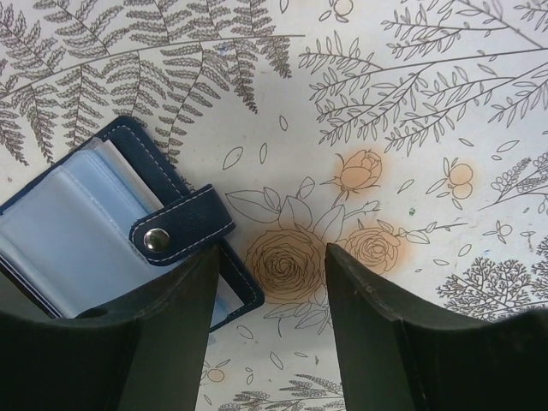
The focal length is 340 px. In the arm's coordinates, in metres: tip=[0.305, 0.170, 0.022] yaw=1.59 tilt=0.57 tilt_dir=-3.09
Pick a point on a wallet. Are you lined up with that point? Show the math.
Wallet: pixel (111, 218)
Where the gripper would land: (271, 245)
Gap right in the image ≈ -0.067 m
Gap up in the image ≈ 0.017 m
Image right, in the arm's axes = (cos(yaw), sin(yaw)) = (cos(1.59), sin(1.59)) = (-0.019, 1.000)
Image up, in the arm's axes = (-sin(yaw), cos(yaw)) = (-1.000, -0.019)
Move = gap right × image right + gap up × image up = -0.067 × (-0.019, 1.000) + 0.017 × (-1.000, -0.019) = (-0.016, -0.067) m
Goal = tip + move = (0.305, 0.170) + (-0.016, -0.067) = (0.289, 0.103) m
Length of the move = √((-0.016)² + (-0.067)²) = 0.069 m
Lined up (within 0.02 m)? 0.069 ≥ 0.02, so no
